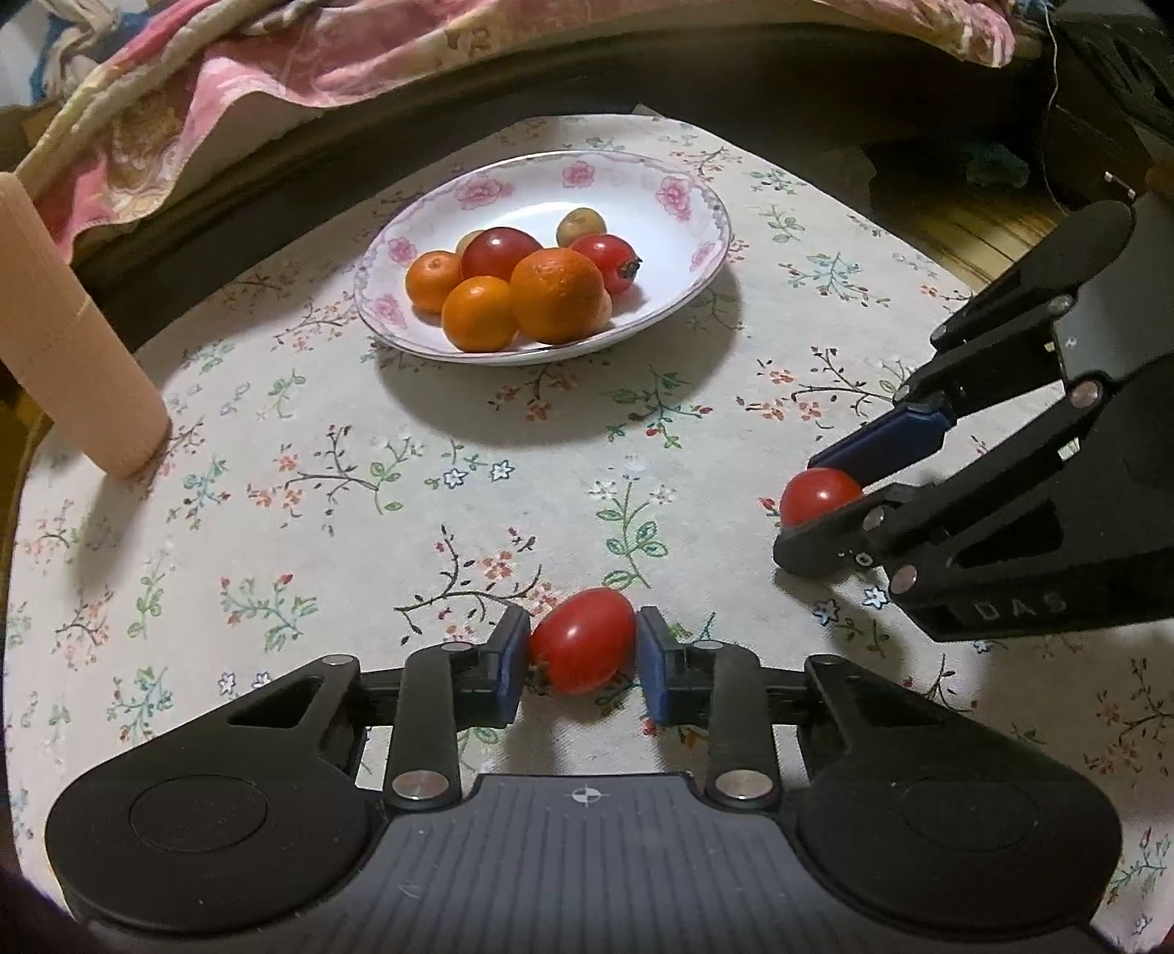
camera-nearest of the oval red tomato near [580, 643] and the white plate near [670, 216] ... The oval red tomato
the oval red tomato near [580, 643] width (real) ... 3 centimetres
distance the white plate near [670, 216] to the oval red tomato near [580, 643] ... 23 centimetres
